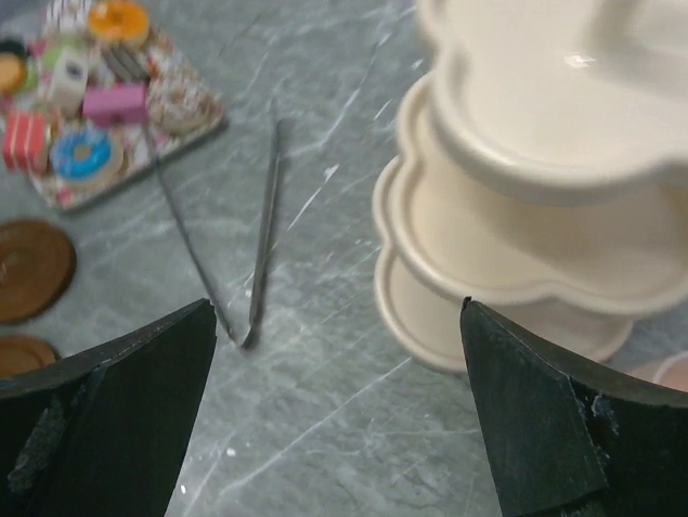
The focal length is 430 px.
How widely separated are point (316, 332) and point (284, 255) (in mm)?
86

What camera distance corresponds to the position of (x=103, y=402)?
0.276 feet

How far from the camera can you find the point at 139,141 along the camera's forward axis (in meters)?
0.488

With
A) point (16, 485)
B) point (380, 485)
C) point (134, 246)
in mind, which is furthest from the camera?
point (134, 246)

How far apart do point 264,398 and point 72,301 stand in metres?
0.215

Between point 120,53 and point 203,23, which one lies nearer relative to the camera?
point 120,53

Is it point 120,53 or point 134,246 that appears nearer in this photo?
point 134,246

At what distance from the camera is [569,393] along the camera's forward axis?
0.074 m

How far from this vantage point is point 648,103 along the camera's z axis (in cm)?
19.3

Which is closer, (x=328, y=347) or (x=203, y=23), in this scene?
(x=328, y=347)

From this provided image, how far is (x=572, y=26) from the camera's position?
0.715 ft

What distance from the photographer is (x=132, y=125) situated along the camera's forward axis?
497mm

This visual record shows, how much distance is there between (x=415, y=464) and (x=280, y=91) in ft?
1.424

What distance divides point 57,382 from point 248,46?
1.853ft

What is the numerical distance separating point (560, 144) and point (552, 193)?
2.9 centimetres

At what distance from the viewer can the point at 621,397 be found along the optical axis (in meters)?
0.065

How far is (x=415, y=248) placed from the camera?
0.287m

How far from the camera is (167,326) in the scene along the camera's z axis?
0.114m

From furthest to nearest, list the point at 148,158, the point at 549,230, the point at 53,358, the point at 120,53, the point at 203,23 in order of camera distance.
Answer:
the point at 203,23 → the point at 120,53 → the point at 148,158 → the point at 53,358 → the point at 549,230

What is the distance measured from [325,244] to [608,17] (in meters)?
0.300

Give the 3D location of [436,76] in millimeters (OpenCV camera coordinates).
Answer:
(44, -88, 203)

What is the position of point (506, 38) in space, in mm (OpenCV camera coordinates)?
(86, -116, 221)

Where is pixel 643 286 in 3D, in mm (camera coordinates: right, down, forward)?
(190, 18, 264)
